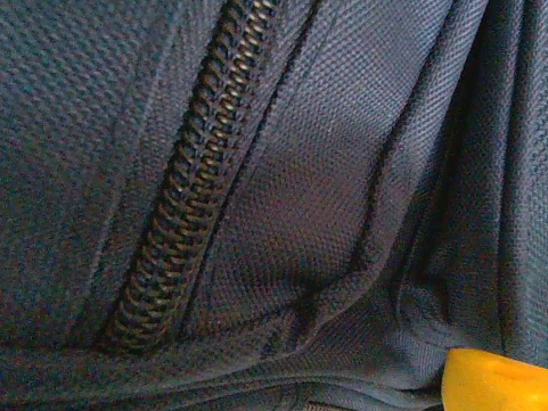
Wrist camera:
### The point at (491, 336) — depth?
About 10.4 cm.

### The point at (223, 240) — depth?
About 8.4 cm.

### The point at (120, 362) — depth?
About 7.1 cm.

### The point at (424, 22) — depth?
About 9.0 cm.

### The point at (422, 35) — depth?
About 9.1 cm.

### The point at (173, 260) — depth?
About 7.7 cm.

